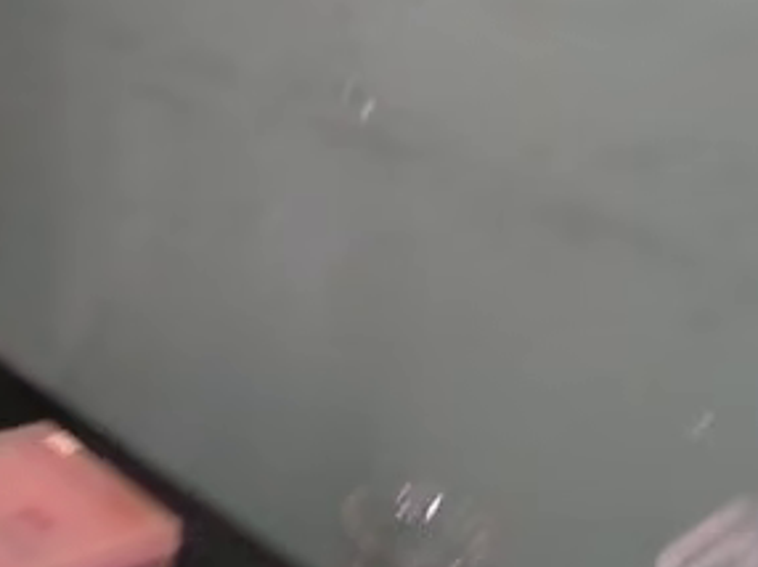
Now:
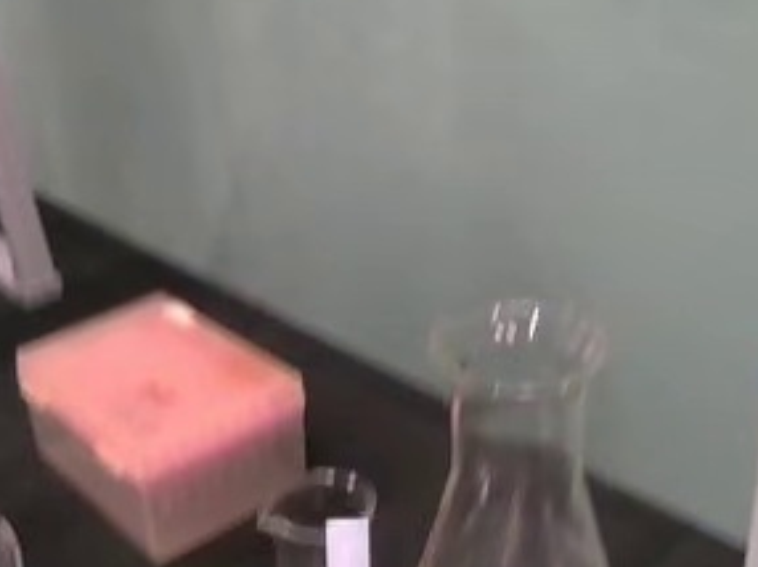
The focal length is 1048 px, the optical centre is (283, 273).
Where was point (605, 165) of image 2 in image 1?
[457, 368]
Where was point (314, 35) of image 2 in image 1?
[205, 197]
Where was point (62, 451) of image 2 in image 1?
out of view
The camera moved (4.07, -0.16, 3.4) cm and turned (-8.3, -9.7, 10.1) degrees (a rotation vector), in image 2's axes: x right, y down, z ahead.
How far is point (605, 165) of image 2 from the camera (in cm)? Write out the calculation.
In image 1: (457, 368)
Lens distortion: small
Corrected for the turn = (457, 368) rotated by (8.3, 9.7, -10.1) degrees = (647, 168)
Disparity in x = 647 − 605 = 42 px
Pixels from centre = 647 − 283 = 364 px
Depth = (focal length × move right − pixels from centre × move ahead) ÷ disparity = (1048 × 4.07 − 364 × 3.4) ÷ 42 = (4265.36 − 1237.6) ÷ 42 = 3027.76 ÷ 42 = 72.1 cm
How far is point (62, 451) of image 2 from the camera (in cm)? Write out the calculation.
In image 1: out of view, so can't triangulate
Depth by eye ≈ 47.4 cm
